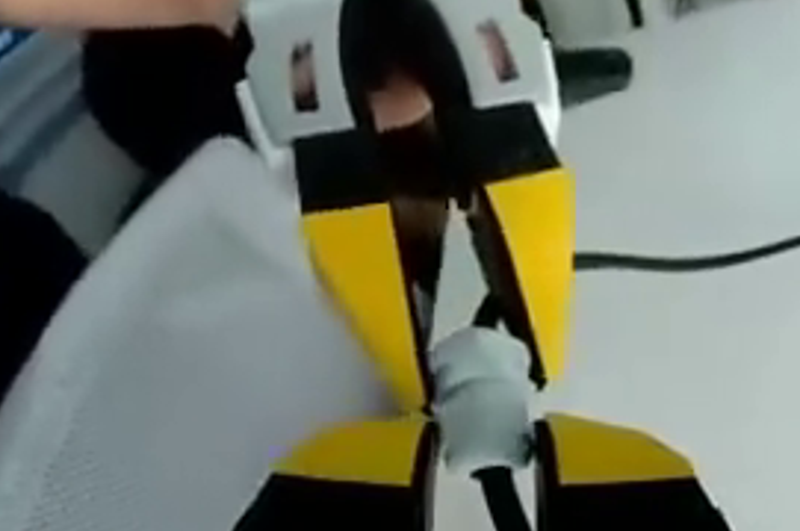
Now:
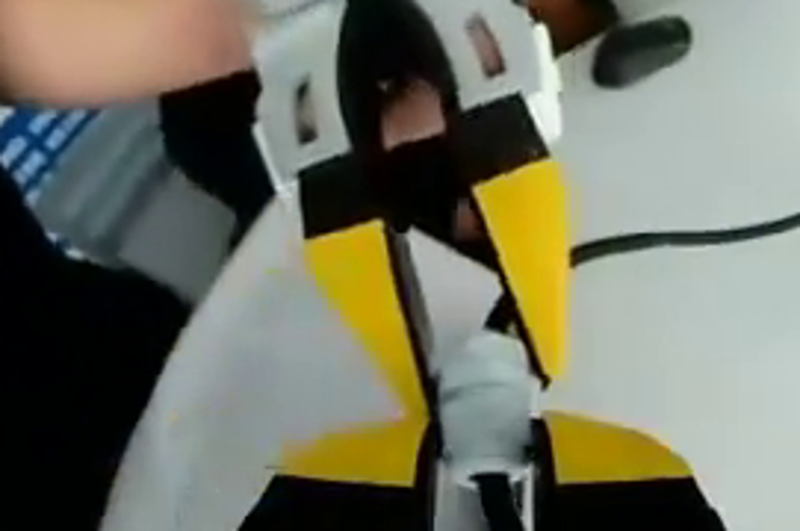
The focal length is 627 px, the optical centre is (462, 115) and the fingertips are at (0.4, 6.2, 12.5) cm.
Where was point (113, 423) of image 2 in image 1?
out of view
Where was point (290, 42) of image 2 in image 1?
[288, 5]
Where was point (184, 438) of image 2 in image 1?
[71, 388]
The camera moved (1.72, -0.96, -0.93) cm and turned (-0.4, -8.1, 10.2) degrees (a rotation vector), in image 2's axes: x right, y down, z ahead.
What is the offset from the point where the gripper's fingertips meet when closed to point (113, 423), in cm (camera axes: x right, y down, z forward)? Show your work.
Same point in image 1: out of view, so can't triangulate
Depth ≈ 26.5 cm
Right of the camera ≈ -18.5 cm
Down from the camera ≈ 16.3 cm
Offset = (right, down, depth) - fingertips = (-18.5, 16.3, 26.5) - (0.4, 6.2, 12.5) = (-18.9, 10.1, 14.0) cm
Between the fingers? no
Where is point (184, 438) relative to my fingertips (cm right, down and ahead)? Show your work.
Same point in image 1: (71, 388)
Lens distortion: too large to triangulate
Depth ≈ 26.8 cm
Right of the camera ≈ -14.3 cm
Down from the camera ≈ 16.6 cm
Offset = (right, down, depth) - fingertips = (-14.3, 16.6, 26.8) - (0.4, 6.2, 12.5) = (-14.7, 10.4, 14.3) cm
Between the fingers? no
